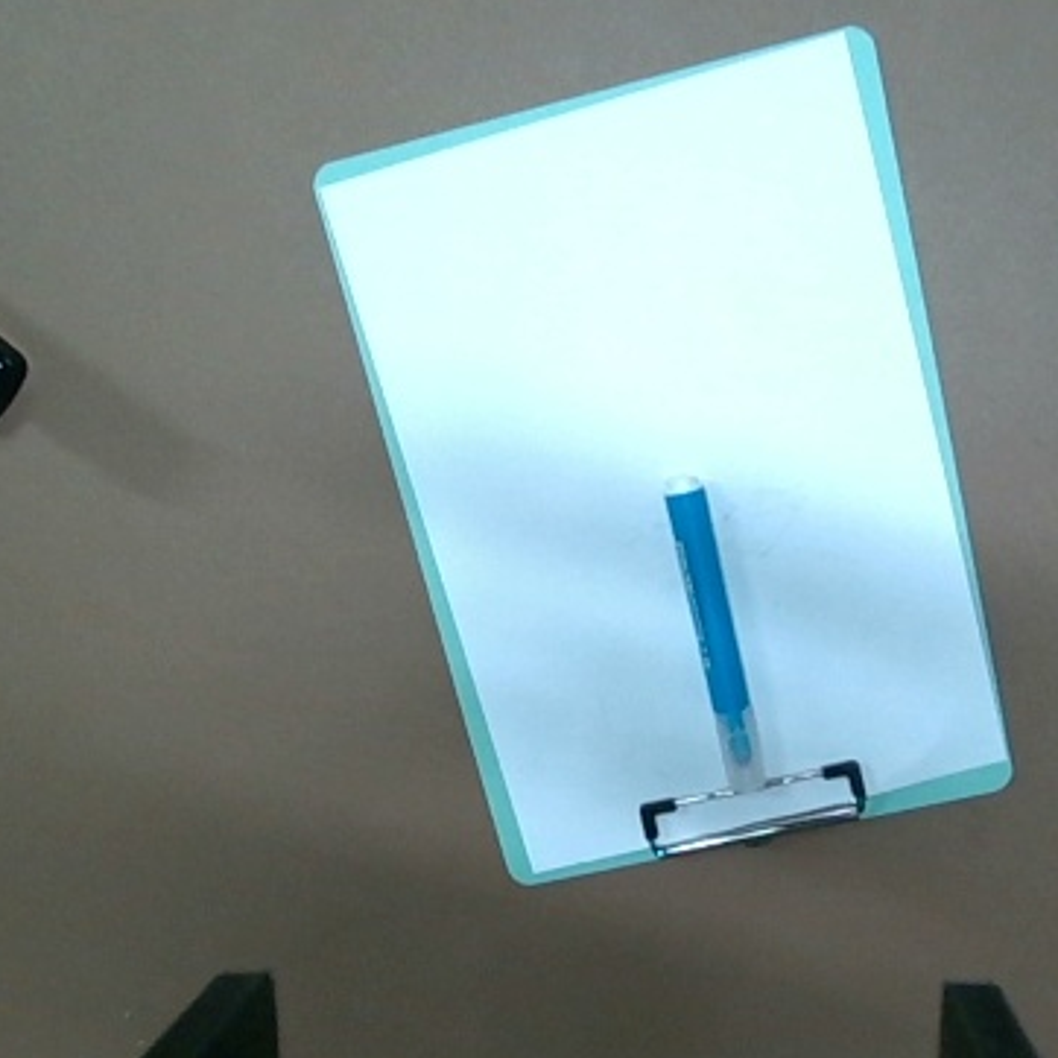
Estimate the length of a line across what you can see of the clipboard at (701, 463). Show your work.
Actual size: about 22.2 cm
Edges: (413, 536), (941, 404)
Apparent size = sqrt((941 - 413)^2 + (536 - 404)^2) = 544 px
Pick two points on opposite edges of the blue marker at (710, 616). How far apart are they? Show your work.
Actual size: about 13.6 cm
Edges: (681, 476), (748, 791)
Apparent size = sqrt((748 - 681)^2 + (791 - 476)^2) = 322 px
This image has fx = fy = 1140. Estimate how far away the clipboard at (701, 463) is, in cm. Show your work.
Depth = focal length * actual size / apparent size = 1140 * 22.2 / 544 = 46.5 cm
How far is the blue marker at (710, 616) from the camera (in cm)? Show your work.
Depth = focal length * actual size / apparent size = 1140 * 13.6 / 322 = 48.1 cm
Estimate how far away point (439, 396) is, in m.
0.458
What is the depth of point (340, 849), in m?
0.503
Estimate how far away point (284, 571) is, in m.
0.478
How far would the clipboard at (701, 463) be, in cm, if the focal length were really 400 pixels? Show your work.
Depth = focal length * actual size / apparent size = 400 * 22.2 / 544 = 16.3 cm
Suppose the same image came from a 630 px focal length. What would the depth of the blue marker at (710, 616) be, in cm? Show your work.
Depth = focal length * actual size / apparent size = 630 * 13.6 / 322 = 26.6 cm
